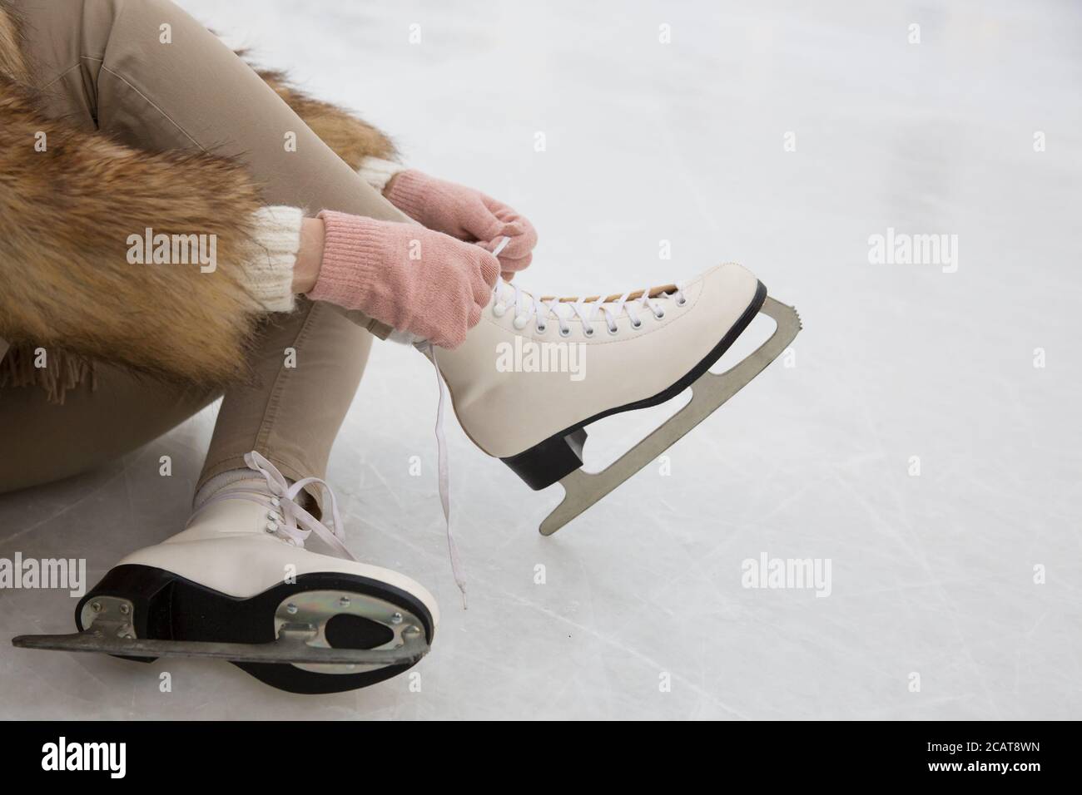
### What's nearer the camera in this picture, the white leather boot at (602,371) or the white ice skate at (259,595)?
the white ice skate

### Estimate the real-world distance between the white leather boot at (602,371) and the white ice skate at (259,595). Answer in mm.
336mm

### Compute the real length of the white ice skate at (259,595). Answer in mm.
289mm

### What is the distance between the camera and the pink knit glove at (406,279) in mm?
1162mm

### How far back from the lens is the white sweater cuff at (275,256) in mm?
1129mm

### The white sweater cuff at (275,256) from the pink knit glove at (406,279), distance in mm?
92mm

